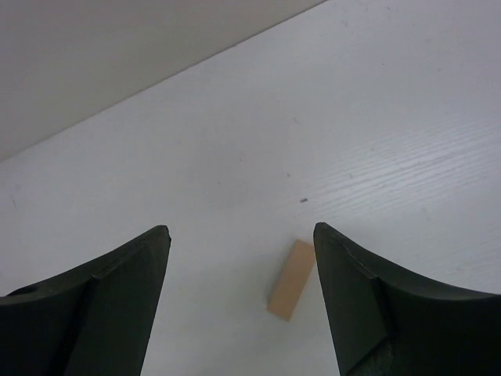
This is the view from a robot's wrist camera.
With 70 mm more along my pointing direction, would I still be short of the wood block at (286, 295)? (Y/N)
N
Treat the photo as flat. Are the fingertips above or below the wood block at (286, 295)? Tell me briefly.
The fingertips appear above the wood block at (286, 295) in the photo.
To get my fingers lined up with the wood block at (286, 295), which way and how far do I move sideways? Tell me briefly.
38 mm right or so.
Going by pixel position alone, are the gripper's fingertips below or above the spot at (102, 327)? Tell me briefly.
The gripper's fingertips appear above the spot at (102, 327) in the picture.
